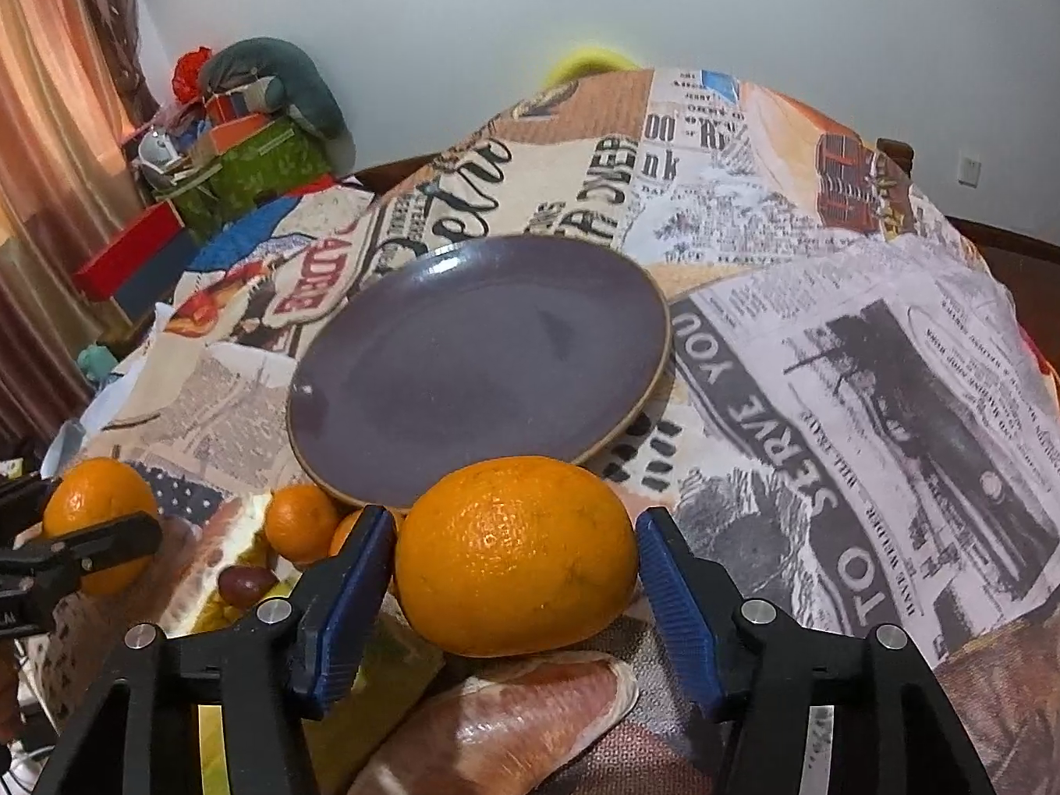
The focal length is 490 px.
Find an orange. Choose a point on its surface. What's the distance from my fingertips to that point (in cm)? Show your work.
Where the fingertips would meet: pixel (515, 533), depth ≈ 12.9 cm
Orange: pixel (515, 556), depth ≈ 9.5 cm
Forward = object depth - fingertip depth = 9.5 - 12.9 = -3.4 cm
Right of the fingertips ≈ 0.0 cm
Down from the fingertips ≈ -0.5 cm
Straight-line distance = sqrt(forward^2 + right^2 + down^2) = sqrt((-3.4)^2 + 0.0^2 + (-0.5)^2) = 3.4 cm
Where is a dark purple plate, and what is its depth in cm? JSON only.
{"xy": [523, 345], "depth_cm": 23.8}
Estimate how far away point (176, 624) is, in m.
0.143
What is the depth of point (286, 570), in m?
0.179
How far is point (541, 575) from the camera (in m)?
0.094
